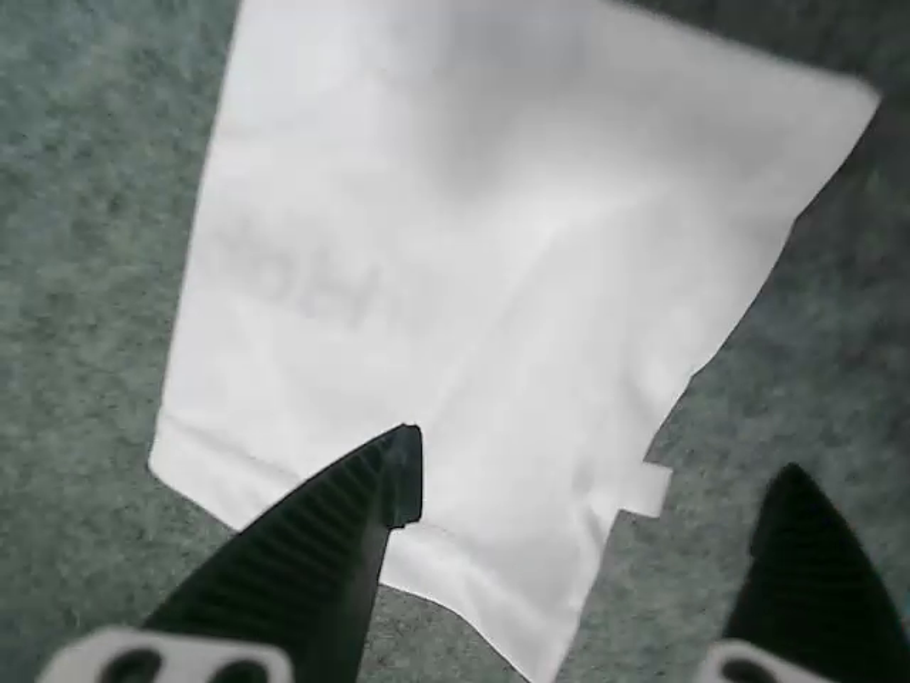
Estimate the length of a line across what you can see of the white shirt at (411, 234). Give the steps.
Actual span ≈ 15.4 cm
Edges: (213, 132), (689, 379)
Span in the image = sqrt((689 - 213)^2 + (379 - 132)^2) = 536 px
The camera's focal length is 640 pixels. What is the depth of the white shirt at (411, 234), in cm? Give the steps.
Distance = focal length * actual span / span in the image = 640 * 15.4 / 536 = 18.4 cm
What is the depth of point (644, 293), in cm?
18.2
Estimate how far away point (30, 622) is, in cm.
25.2
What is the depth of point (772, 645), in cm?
7.5
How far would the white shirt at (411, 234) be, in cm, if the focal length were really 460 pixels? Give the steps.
Distance = focal length * actual span / span in the image = 460 * 15.4 / 536 = 13.2 cm
